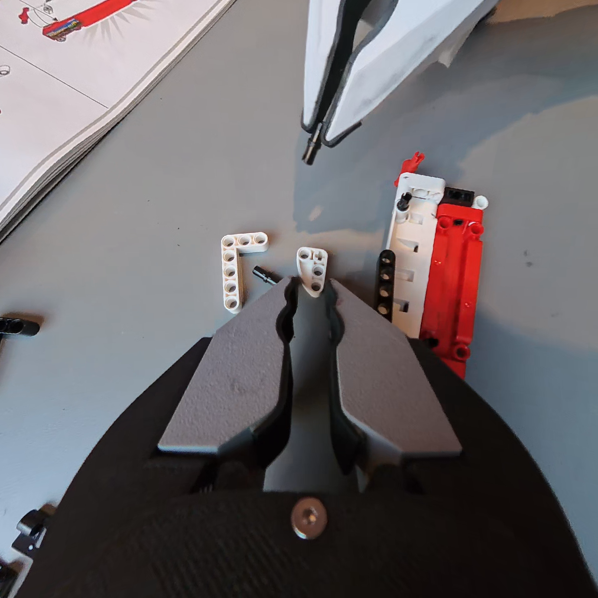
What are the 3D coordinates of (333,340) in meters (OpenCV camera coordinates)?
(0.013, 0.015, 0.109)

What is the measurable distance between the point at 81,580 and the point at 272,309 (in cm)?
7.8

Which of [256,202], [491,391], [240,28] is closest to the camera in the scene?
[491,391]

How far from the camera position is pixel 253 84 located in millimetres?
189

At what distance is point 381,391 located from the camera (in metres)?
0.075

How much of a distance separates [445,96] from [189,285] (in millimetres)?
191

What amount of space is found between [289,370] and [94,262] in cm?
13.0

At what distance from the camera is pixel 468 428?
0.215 feet

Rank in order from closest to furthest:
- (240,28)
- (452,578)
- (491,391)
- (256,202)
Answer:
(452,578), (491,391), (256,202), (240,28)

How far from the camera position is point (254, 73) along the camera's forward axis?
192mm

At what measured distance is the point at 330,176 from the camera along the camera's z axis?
17.2cm

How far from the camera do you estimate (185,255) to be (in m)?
0.160

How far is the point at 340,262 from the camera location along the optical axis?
0.518 ft

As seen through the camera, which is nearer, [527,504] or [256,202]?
[527,504]

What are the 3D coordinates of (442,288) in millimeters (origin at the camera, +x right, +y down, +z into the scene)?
(72, -5, 146)

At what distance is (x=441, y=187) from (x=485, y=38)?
13.4 centimetres

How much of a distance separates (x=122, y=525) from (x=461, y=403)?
0.246 ft

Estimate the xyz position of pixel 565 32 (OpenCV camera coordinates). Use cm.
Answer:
(17.8, -17.7, 19.7)

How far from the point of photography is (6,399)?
0.467 feet

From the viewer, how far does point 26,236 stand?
164 millimetres

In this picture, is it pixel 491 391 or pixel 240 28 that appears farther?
pixel 240 28
